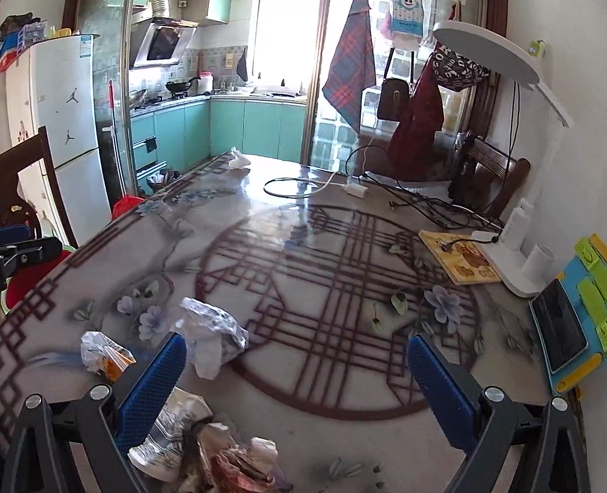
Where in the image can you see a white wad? (213,330)
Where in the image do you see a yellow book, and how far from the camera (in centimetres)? (458,256), 46.5 centimetres
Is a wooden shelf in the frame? Nope
